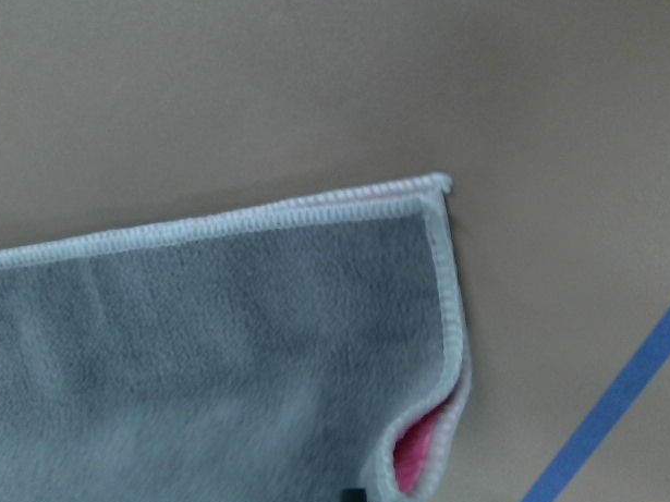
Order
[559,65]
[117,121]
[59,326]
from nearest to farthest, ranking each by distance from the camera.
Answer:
[559,65], [117,121], [59,326]

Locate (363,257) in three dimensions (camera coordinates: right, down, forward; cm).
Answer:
(1.0, 0.2, 18.2)

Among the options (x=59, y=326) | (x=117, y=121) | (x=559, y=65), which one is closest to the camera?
(x=559, y=65)

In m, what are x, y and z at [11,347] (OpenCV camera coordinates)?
(-0.132, 0.040, 0.205)

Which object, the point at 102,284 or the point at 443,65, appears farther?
the point at 102,284

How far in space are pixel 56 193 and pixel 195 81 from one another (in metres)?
0.071

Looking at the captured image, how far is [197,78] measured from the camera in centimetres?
17.4

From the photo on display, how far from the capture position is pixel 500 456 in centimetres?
19.7

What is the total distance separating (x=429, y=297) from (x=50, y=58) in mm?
161

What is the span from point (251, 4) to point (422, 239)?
0.320ft

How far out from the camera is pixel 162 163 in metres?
0.183

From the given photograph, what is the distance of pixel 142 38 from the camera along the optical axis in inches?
6.81

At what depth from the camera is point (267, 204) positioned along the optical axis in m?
0.181

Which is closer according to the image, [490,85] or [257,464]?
[490,85]

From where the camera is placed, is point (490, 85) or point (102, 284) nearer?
point (490, 85)

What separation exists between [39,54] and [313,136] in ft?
0.339

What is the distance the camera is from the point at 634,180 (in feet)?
0.535

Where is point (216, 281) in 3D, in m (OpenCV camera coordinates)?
(-0.044, 0.011, 0.189)

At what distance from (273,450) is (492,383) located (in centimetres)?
8.5

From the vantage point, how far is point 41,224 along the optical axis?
0.644ft

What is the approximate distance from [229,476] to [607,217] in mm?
163

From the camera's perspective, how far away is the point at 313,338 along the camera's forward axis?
0.188 meters

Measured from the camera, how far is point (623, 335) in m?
0.177
